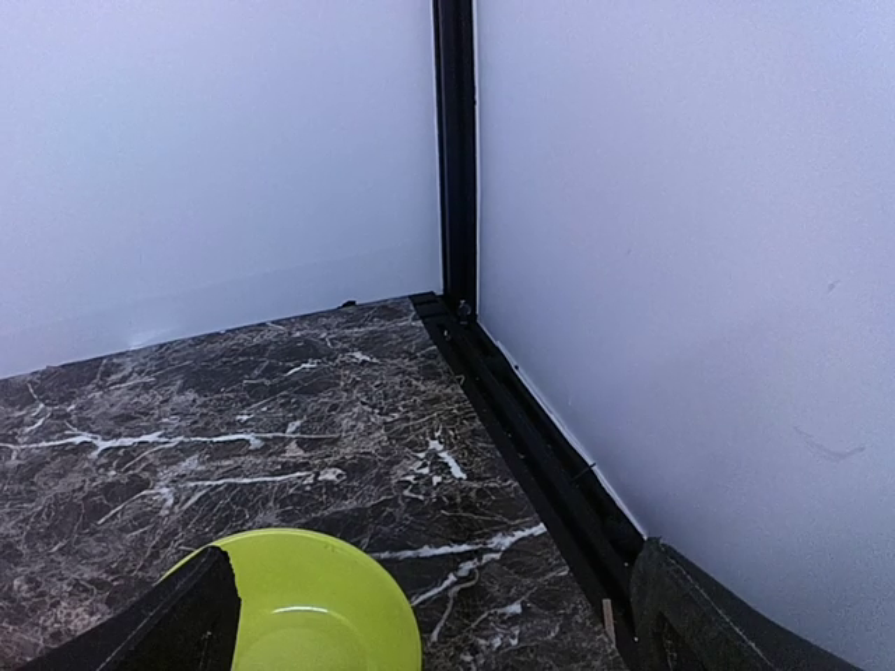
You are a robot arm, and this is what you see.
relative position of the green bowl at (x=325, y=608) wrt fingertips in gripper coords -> 4.6 centimeters left, 9.1 centimeters down, 4.7 centimeters forward.
